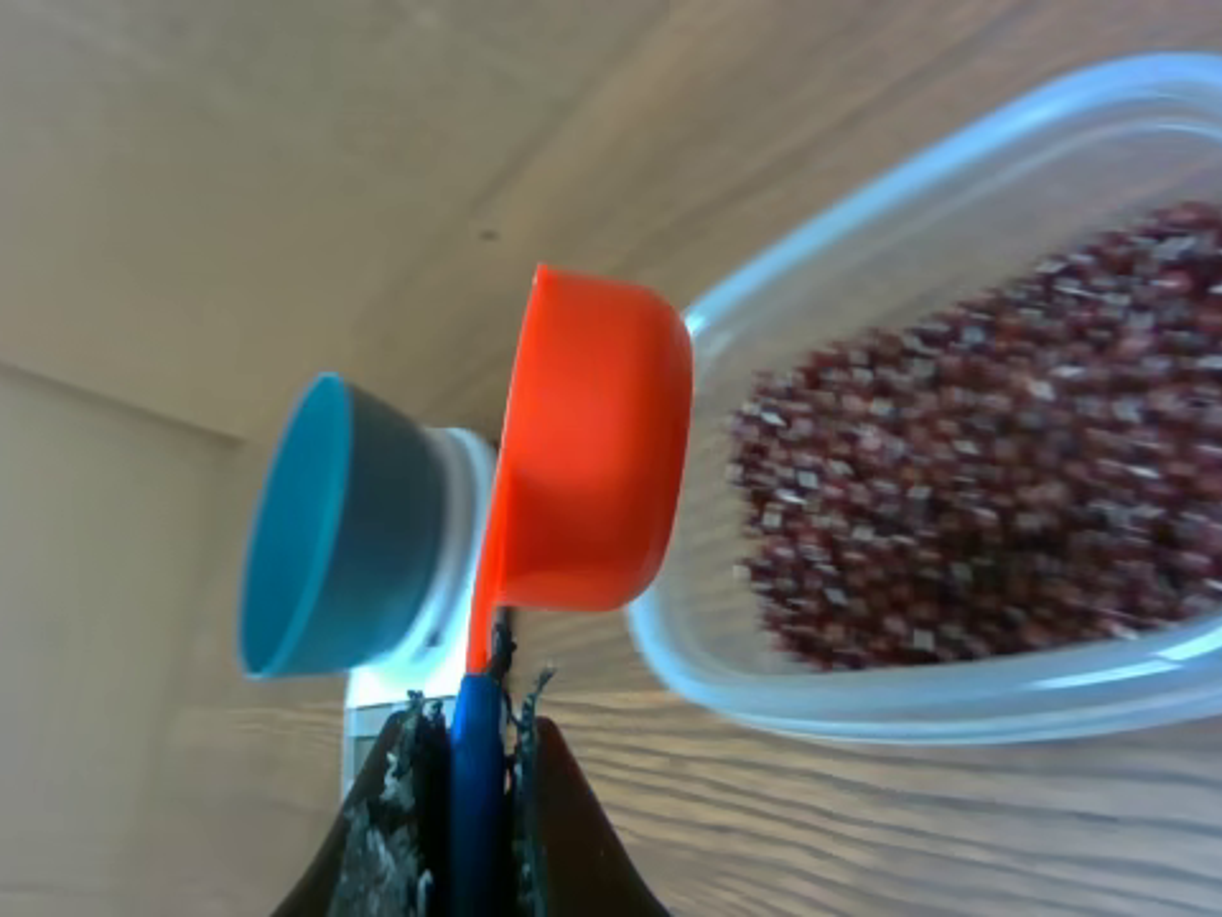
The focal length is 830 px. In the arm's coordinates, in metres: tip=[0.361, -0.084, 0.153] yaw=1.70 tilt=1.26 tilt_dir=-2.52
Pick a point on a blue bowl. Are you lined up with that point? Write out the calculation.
Blue bowl: at (350, 508)
Spot straight below the gripper: (1161, 862)
Error right in the image ~ -0.233 m
Error up in the image ~ 0.162 m
Image right, in the arm's axes = (cos(yaw), sin(yaw)) = (cos(1.70), sin(1.70)) = (-0.129, 0.992)
Image up, in the arm's axes = (-sin(yaw), cos(yaw)) = (-0.992, -0.129)
Move = error right * image right + error up * image up = -0.233 * (-0.129, 0.992) + 0.162 * (-0.992, -0.129) = (-0.131, -0.252) m
New position = tip + move = (0.361, -0.084) + (-0.131, -0.252) = (0.230, -0.336) m
Length of the move = sqrt((-0.131)**2 + (-0.252)**2) = 0.284 m
Lined up (within 0.02 m)? 0.284 >= 0.02, so no
